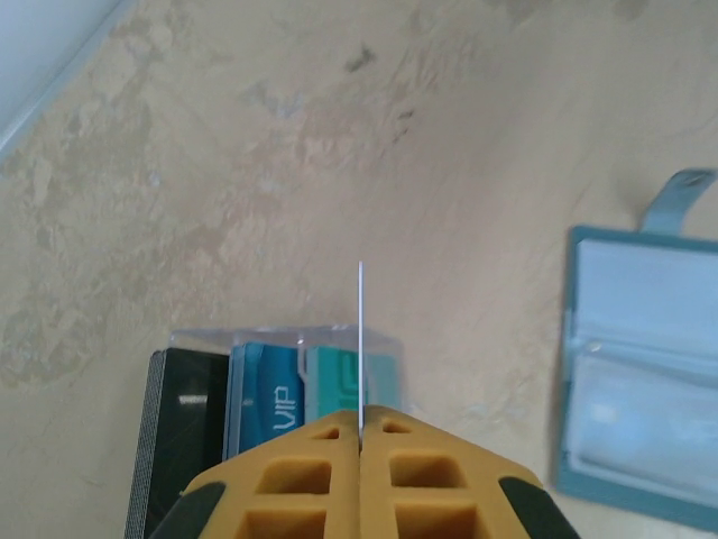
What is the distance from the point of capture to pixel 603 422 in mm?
232

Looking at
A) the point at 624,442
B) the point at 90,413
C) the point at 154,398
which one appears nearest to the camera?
the point at 154,398

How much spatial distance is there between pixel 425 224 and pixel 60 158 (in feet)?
1.06

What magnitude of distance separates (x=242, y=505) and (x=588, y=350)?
242mm

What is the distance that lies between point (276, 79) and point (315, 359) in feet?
0.87

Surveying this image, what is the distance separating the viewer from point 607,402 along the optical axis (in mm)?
235

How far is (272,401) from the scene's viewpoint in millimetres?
219

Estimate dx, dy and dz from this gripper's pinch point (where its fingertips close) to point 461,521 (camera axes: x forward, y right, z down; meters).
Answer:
(-0.035, 0.014, 0.001)

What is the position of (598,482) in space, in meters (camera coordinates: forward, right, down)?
(0.223, 0.126, 0.111)

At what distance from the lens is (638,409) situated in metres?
0.23

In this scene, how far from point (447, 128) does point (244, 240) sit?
174 millimetres

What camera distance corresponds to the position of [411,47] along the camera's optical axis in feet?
1.21

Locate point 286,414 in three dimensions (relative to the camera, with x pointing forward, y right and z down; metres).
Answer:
(0.221, -0.034, 0.075)

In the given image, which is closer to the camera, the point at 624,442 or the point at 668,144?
the point at 624,442

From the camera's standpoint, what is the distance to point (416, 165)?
0.32 meters

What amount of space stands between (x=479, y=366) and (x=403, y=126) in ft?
0.62

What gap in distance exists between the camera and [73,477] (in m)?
0.27

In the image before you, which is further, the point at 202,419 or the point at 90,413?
the point at 90,413

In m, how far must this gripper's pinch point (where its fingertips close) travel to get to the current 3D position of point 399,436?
0.02

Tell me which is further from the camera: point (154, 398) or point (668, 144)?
point (668, 144)

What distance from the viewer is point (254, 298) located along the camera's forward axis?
298 millimetres

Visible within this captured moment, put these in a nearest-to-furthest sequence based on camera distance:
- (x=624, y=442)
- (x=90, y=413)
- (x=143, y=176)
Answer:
(x=624, y=442) < (x=90, y=413) < (x=143, y=176)

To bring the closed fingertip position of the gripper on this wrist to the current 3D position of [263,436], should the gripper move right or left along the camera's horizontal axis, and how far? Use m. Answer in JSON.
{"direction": "left", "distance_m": 0.045}

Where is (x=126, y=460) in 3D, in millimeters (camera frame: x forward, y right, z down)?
(266, -140, 119)

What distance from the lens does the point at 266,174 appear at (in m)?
0.34

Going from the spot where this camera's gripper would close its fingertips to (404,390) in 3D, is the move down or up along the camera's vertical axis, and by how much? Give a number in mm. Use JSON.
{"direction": "down", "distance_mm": 39}
